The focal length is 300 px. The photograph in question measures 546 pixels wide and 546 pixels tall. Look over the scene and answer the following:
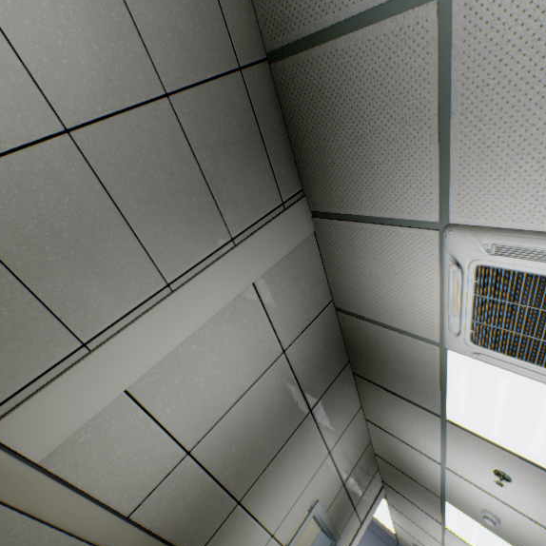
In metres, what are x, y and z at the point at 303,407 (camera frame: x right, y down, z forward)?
(0.30, 1.32, 2.91)

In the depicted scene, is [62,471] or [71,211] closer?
[71,211]

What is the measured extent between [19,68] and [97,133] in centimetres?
29

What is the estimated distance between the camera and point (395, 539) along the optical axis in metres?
6.89

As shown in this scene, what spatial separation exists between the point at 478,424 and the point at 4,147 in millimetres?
3423

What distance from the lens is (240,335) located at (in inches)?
85.0

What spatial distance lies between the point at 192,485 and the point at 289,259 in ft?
5.87

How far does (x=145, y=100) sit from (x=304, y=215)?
1248mm

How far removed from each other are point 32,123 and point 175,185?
0.59m

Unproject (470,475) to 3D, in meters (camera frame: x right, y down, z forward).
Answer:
(2.01, 2.06, 2.95)

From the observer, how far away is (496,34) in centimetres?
111

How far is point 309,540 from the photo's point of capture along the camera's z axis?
4.87 metres

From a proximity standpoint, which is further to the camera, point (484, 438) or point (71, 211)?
point (484, 438)

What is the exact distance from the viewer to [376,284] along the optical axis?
7.55 ft

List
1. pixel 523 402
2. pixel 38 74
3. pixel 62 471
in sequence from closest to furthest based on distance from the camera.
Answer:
1. pixel 38 74
2. pixel 62 471
3. pixel 523 402

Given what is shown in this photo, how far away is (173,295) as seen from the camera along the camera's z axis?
1.72 metres

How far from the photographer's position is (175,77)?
5.01ft

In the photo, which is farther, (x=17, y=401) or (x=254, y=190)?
(x=254, y=190)

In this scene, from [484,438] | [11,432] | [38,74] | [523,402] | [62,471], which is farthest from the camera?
[484,438]

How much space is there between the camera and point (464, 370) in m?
2.17

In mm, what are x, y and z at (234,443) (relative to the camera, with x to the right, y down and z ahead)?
(-300, 1347, 2351)

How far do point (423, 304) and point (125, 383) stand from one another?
6.34 ft

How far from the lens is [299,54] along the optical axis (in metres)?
1.68
